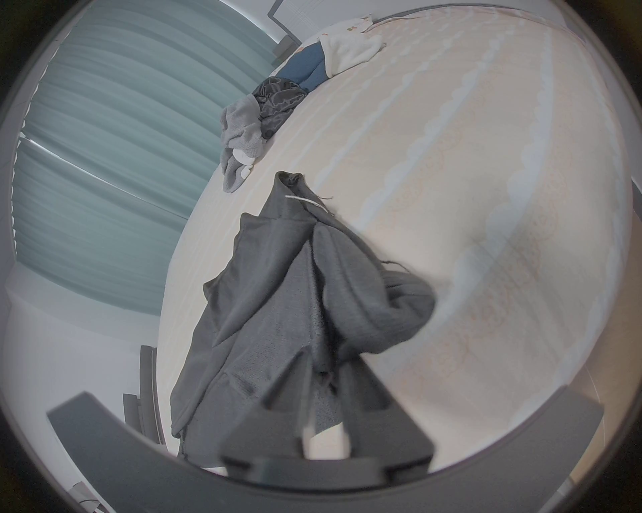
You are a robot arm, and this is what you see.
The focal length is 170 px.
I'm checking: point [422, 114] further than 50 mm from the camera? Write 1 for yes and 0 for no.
1
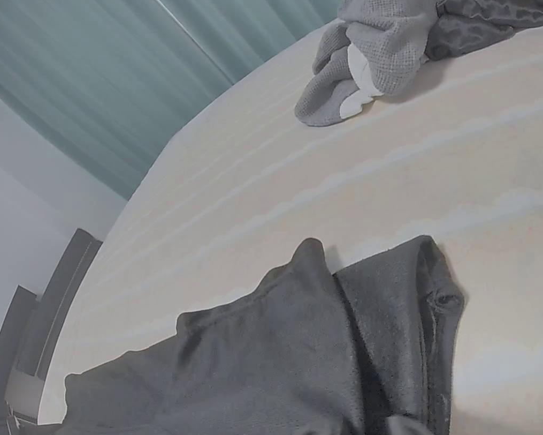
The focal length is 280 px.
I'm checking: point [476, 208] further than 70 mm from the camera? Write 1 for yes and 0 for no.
1
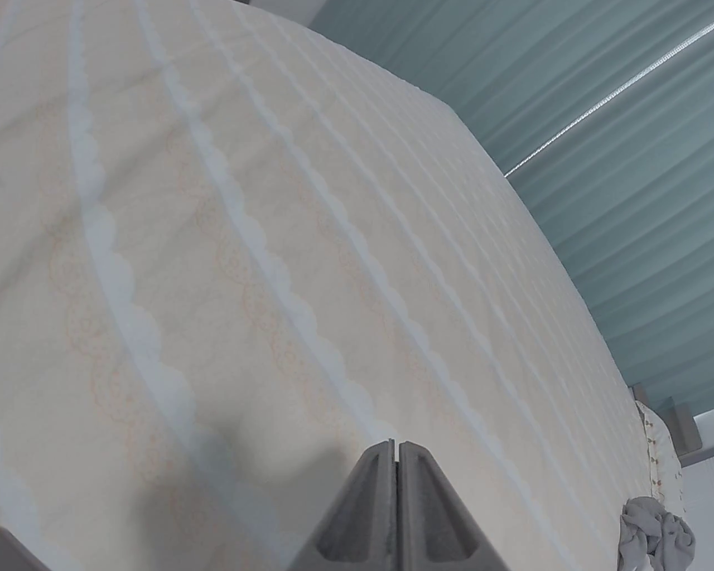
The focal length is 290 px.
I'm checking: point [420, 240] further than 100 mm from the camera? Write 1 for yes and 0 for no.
1
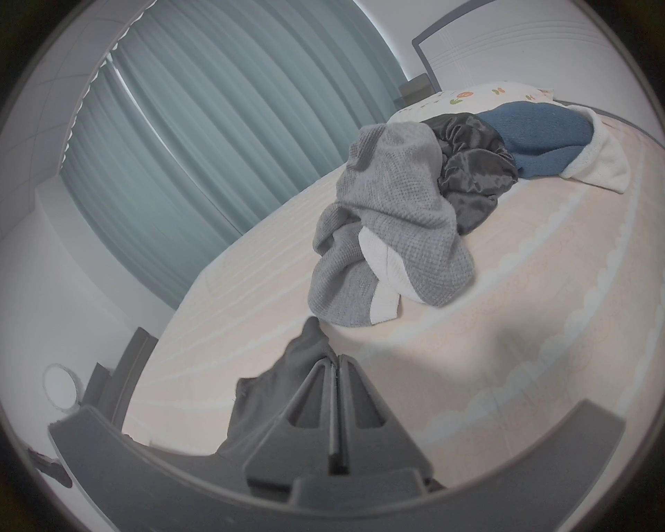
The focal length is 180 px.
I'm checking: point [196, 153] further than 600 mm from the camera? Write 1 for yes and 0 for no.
1
